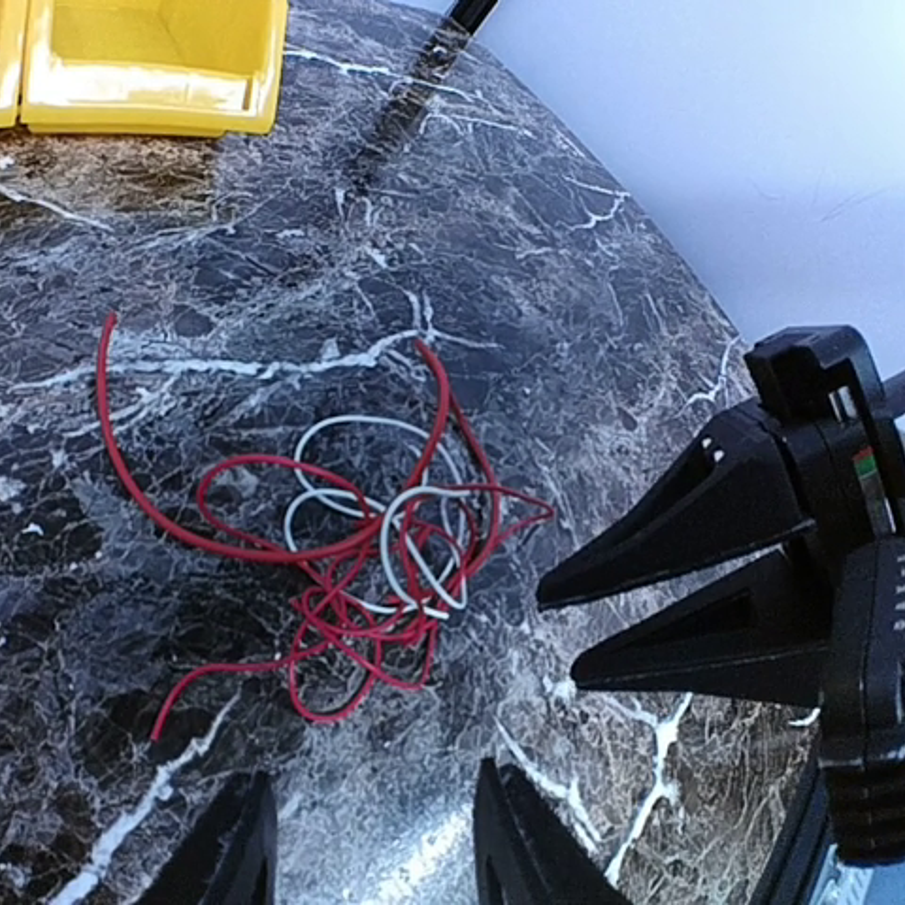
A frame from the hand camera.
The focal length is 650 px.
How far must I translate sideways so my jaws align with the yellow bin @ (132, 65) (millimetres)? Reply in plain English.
Centering the tool tip on the yellow bin @ (132, 65) calls for a sideways translation of 101mm to the left.

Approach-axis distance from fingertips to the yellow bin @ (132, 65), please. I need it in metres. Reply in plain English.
In the gripper's forward direction, the gap from the tips to the yellow bin @ (132, 65) measures 0.213m.

